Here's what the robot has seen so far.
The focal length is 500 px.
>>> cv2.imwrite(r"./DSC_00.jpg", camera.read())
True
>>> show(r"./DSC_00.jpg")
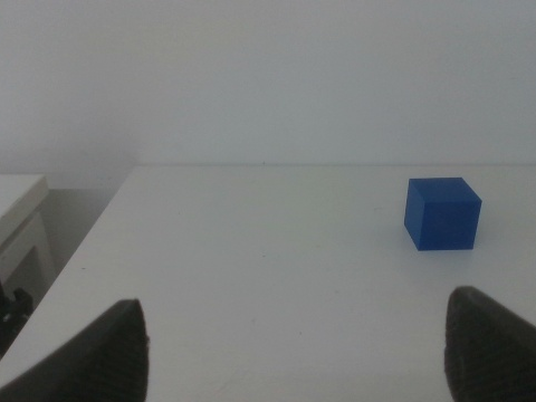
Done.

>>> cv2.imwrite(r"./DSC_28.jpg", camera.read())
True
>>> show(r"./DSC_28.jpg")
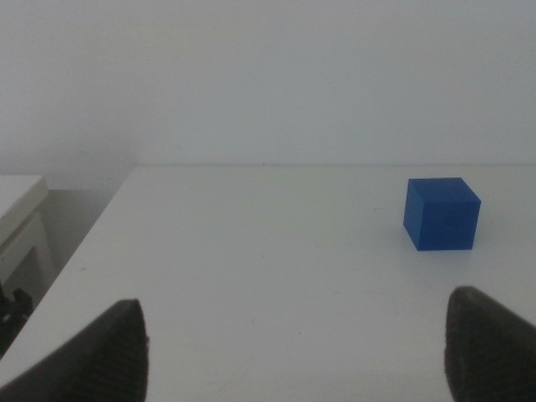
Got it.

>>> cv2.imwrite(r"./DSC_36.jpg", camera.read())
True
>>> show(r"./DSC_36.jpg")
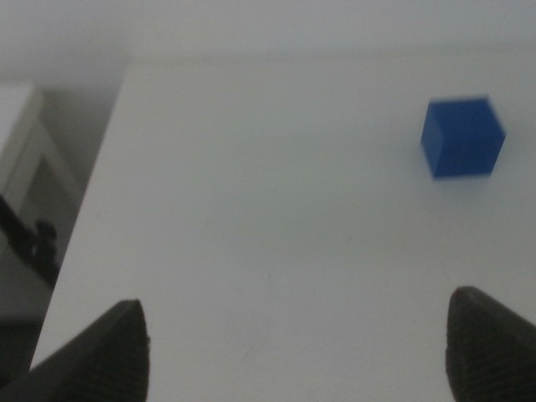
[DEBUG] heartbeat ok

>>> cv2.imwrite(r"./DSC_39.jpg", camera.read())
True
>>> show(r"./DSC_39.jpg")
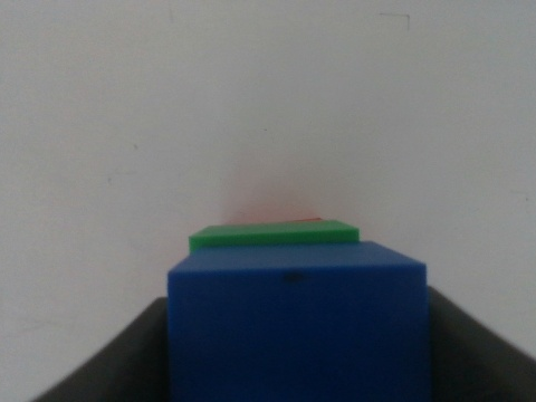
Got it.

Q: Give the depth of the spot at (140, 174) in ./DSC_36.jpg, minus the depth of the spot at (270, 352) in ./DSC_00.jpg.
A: 12.7 cm
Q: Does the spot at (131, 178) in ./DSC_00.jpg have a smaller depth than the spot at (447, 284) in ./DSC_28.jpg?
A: no
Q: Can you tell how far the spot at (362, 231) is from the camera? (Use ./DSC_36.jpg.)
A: 41.6 cm
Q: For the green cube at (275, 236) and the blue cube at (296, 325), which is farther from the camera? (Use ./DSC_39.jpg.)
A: the green cube
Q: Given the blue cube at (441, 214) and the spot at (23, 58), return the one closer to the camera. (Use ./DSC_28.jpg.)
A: the blue cube at (441, 214)
